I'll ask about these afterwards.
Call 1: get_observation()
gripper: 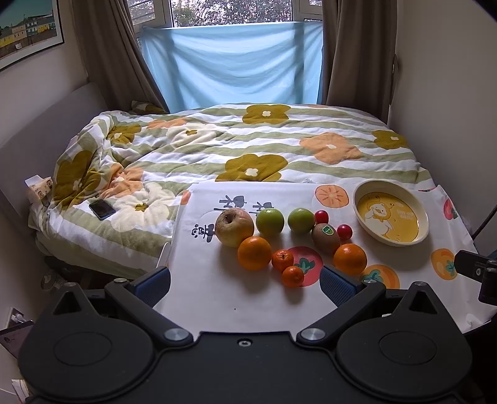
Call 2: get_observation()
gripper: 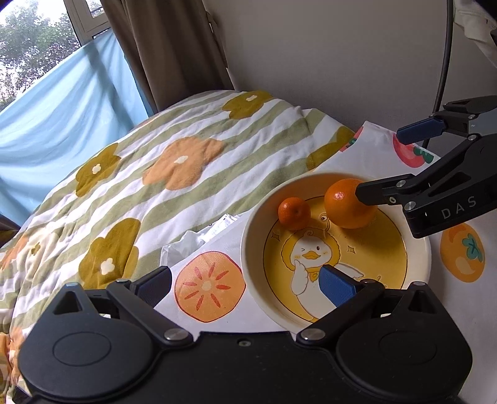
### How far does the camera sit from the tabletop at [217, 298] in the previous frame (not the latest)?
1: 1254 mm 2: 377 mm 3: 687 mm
2

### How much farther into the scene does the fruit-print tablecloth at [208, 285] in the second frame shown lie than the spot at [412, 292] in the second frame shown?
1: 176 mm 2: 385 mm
1

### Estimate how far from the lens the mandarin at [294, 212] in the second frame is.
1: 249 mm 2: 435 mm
1

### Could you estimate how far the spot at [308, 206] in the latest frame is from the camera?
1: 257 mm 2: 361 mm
1

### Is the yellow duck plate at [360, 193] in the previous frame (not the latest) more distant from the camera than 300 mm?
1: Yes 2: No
1

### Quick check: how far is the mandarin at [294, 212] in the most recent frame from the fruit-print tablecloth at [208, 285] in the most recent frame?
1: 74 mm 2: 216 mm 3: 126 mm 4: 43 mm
3

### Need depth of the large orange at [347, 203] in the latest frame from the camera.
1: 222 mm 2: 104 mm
1

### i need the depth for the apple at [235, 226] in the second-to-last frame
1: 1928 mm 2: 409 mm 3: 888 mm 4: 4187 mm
2

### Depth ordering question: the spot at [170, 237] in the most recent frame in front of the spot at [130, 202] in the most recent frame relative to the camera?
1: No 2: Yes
2

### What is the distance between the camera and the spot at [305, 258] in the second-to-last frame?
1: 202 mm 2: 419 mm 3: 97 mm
2

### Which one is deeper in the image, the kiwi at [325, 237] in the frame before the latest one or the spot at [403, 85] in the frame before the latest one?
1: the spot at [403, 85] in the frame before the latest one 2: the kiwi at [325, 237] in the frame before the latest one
1

